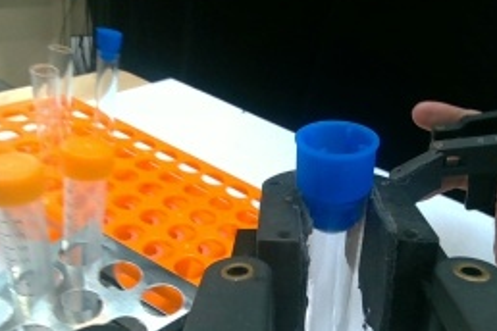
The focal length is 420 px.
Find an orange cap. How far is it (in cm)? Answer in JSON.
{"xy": [10, 170], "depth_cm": 14.5}
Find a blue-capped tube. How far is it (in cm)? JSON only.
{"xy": [320, 174], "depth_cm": 8.9}
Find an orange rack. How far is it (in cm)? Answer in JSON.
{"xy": [182, 206], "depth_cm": 28.6}
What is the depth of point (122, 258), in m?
0.198
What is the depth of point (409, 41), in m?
0.989
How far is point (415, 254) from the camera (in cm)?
7.8
